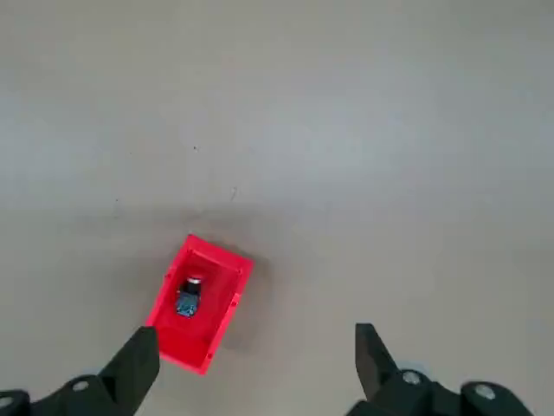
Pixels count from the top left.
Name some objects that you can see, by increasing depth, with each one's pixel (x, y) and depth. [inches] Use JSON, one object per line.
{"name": "small blue black object", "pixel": [187, 304], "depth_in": 21.4}
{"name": "red plastic tray", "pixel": [192, 343], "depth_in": 21.5}

